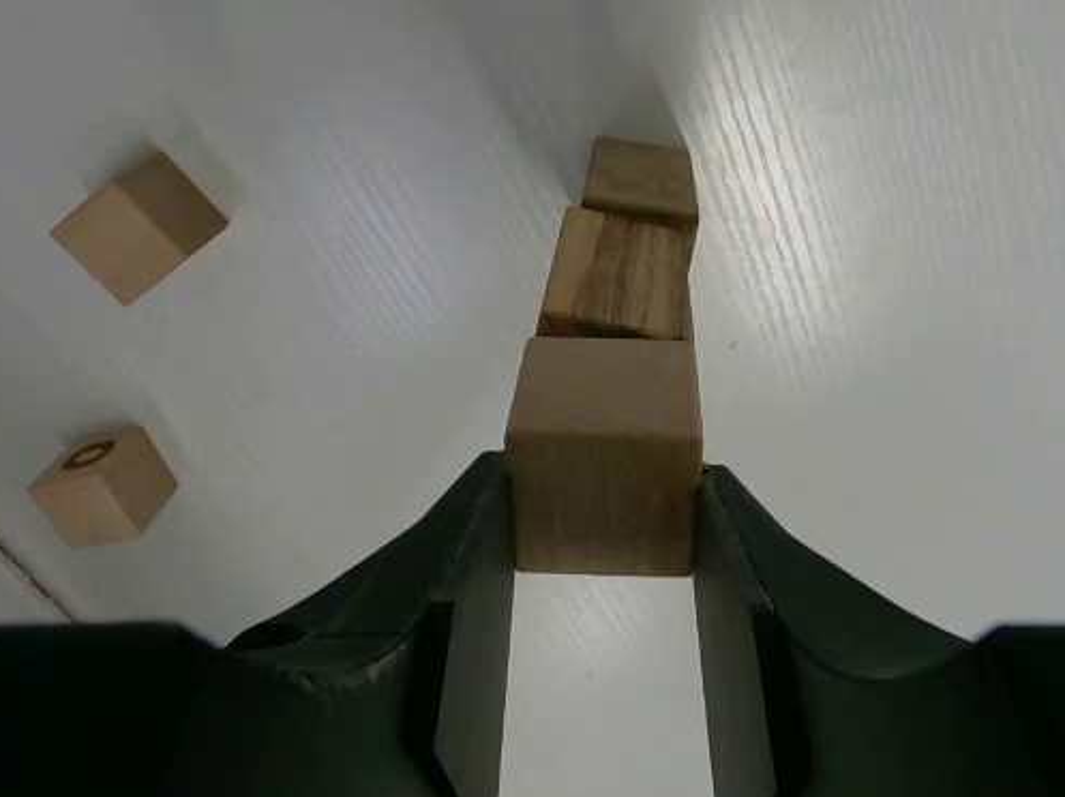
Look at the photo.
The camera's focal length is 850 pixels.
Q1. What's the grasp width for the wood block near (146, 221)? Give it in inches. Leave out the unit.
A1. 1.6

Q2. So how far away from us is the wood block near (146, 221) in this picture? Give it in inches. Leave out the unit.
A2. 9.6

